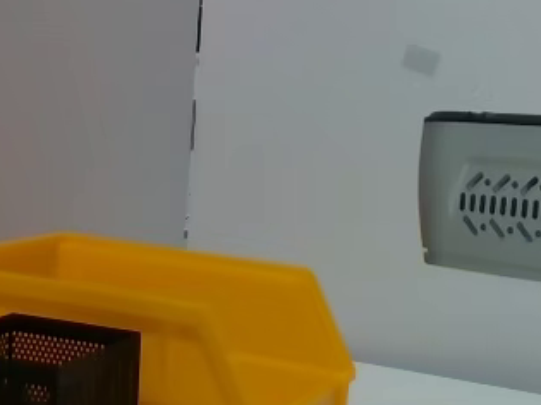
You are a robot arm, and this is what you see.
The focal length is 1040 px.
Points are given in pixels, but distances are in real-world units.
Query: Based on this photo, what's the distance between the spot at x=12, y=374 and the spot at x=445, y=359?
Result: 20.4 inches.
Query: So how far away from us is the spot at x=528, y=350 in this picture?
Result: 34.0 inches.
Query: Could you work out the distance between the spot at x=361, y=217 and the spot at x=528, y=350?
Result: 7.1 inches.
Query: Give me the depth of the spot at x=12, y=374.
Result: 17.3 inches.
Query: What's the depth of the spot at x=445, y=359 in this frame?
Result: 34.8 inches.
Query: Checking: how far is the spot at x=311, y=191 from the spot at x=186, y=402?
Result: 15.9 inches.
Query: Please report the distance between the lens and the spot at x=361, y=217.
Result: 35.3 inches.
